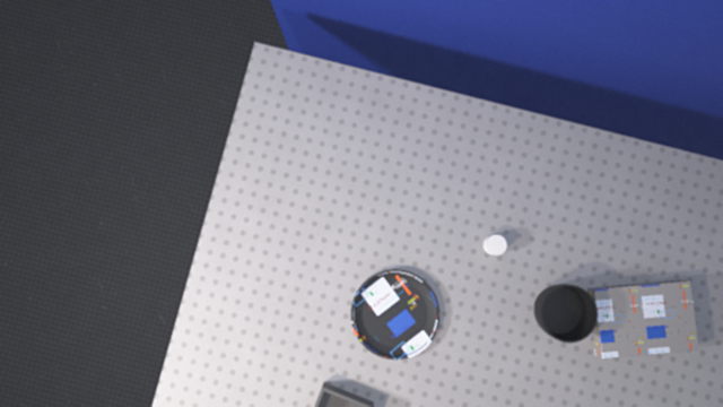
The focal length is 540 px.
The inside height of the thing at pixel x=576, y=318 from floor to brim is 47 millimetres.
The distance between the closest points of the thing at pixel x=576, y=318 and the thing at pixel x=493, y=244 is 92 millimetres.
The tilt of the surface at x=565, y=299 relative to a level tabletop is 0 deg.
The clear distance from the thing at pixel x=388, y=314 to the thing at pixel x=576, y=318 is 159 millimetres.
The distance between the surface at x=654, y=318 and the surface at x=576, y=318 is 123 millimetres.
